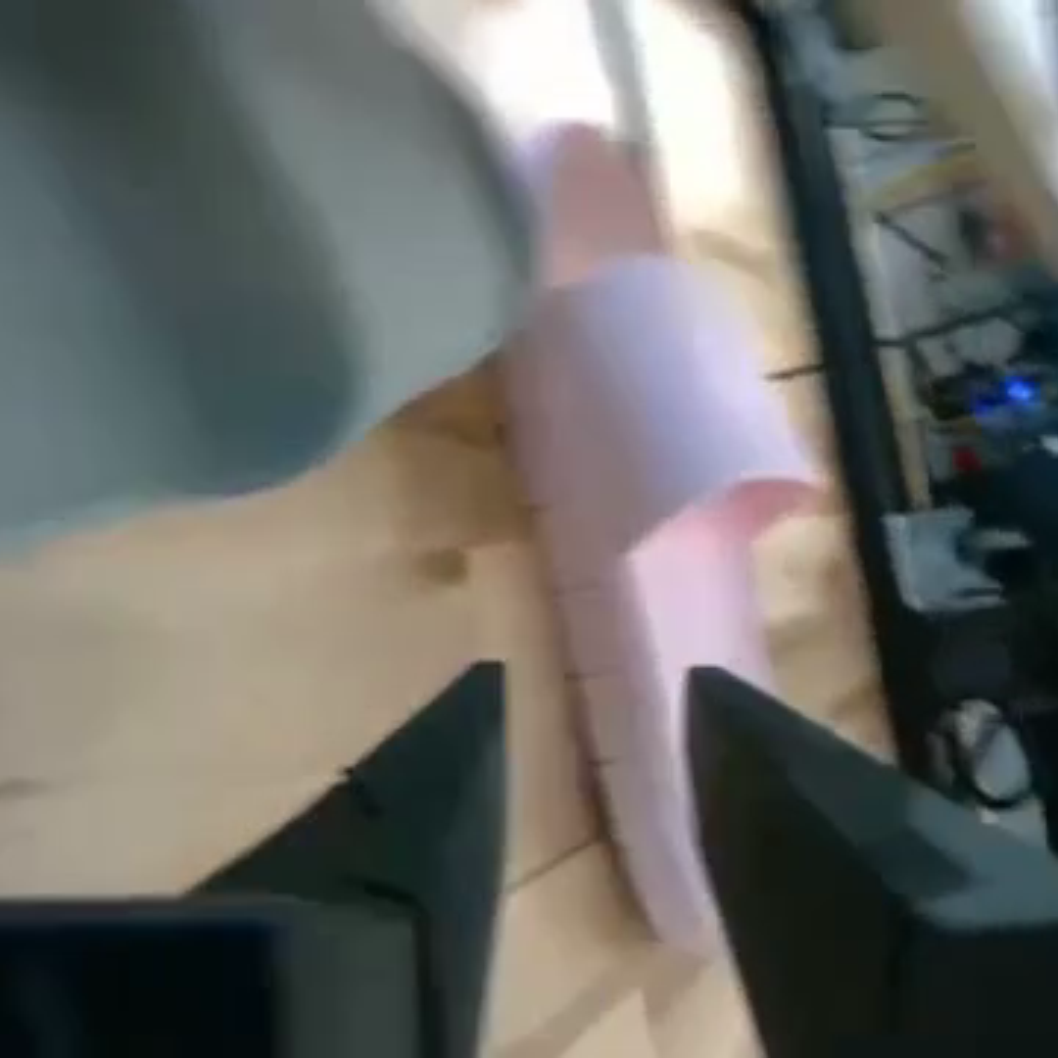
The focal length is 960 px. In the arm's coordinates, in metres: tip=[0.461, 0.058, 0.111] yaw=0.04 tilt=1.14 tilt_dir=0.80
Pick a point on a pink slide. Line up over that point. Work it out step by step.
Pink slide: at (665, 468)
Where the gripper would land: (98, 752)
Gap right in the picture ≈ 0.113 m
Gap up in the picture ≈ 0.079 m
Picture right, in the arm's axes = (cos(yaw), sin(yaw)) = (cos(0.04), sin(0.04)) = (0.999, 0.040)
Picture up, in the arm's axes = (-sin(yaw), cos(yaw)) = (-0.040, 0.999)
Move = gap right · picture right + gap up · picture up = 0.113 · (0.999, 0.040) + 0.079 · (-0.040, 0.999) = (0.110, 0.083) m
Goal = tip + move = (0.461, 0.058) + (0.110, 0.083) = (0.571, 0.141) m
Length of the move = √(0.110² + 0.083²) = 0.138 m
Lined up already (within 0.02 m)? 0.138 ≥ 0.02, so no
